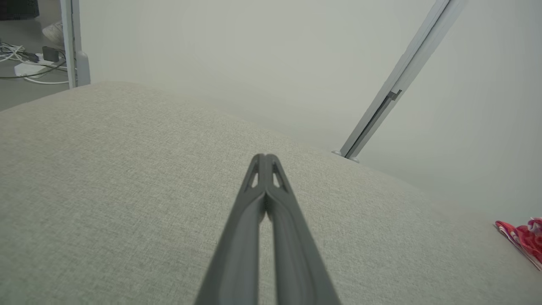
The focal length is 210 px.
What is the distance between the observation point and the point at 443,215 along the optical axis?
374 mm

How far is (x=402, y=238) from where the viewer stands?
0.908ft

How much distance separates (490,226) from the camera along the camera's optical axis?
0.413 meters

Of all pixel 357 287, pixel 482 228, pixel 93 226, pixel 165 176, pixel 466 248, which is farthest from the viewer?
pixel 482 228

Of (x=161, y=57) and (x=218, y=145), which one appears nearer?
(x=218, y=145)

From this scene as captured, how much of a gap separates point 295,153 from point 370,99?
41.1cm

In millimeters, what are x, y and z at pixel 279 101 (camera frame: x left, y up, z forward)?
(-28, 152, 692)

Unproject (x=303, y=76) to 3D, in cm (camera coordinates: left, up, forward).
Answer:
(-9.9, 21.7, 64.2)

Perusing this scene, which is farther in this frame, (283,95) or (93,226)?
(283,95)

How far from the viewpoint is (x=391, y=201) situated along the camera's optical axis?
343 mm

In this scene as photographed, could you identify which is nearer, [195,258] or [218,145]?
[195,258]

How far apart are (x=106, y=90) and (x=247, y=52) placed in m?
0.397

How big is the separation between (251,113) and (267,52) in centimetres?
20.7

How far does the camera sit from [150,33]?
646 millimetres

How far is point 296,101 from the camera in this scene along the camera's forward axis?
685mm

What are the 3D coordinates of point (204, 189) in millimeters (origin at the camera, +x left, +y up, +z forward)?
(76, -49, 236)

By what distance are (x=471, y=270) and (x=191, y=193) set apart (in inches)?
15.08

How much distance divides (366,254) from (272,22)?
1.960ft

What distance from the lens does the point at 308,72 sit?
635mm

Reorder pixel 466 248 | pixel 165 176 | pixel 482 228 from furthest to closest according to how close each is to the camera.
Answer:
pixel 482 228
pixel 466 248
pixel 165 176

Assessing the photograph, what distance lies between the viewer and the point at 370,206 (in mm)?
310

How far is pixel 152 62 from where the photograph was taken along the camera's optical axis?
0.693m

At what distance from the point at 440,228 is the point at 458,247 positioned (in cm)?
3.4
